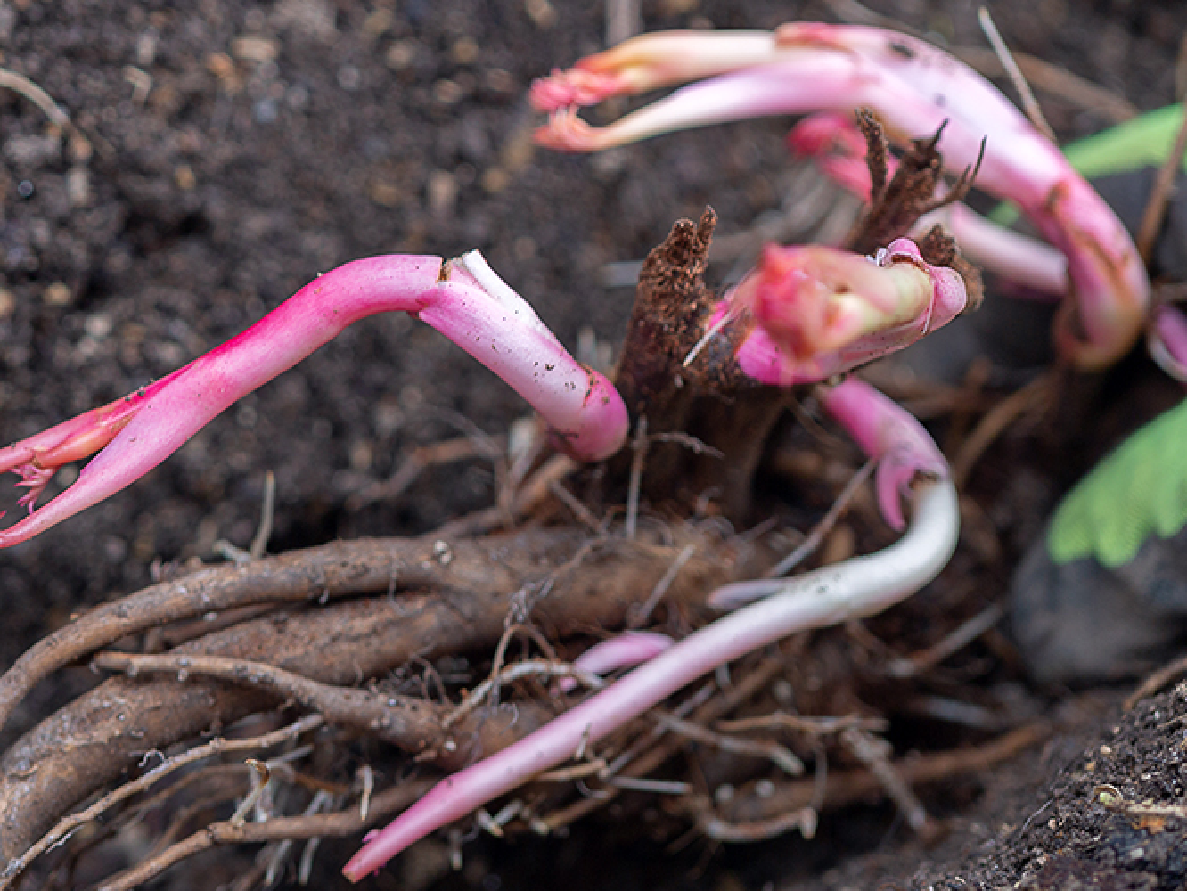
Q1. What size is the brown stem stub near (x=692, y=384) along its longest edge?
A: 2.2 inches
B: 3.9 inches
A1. A

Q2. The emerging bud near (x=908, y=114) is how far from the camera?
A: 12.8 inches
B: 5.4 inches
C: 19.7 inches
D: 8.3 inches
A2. A

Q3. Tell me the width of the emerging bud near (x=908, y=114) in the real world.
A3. 0.8 inches.

